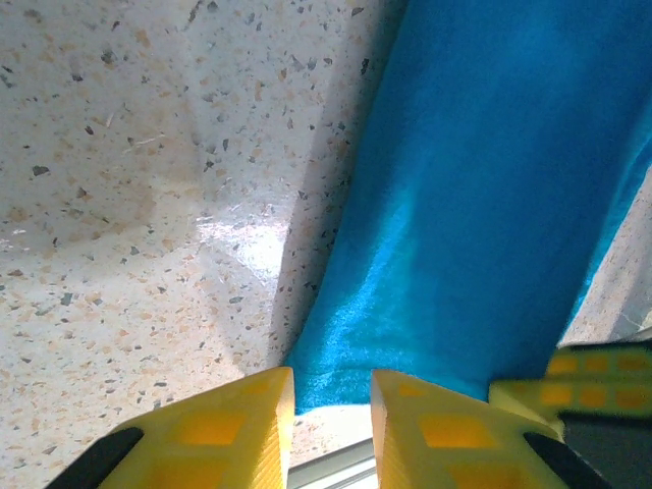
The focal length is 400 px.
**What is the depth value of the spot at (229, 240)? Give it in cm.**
11.9 centimeters

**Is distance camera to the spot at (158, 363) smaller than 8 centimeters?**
no

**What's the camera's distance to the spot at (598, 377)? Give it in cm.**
15.0 centimeters

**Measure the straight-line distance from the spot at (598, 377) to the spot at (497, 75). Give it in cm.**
11.9 centimeters

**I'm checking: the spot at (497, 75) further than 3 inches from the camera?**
yes

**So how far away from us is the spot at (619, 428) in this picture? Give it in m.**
0.127 meters

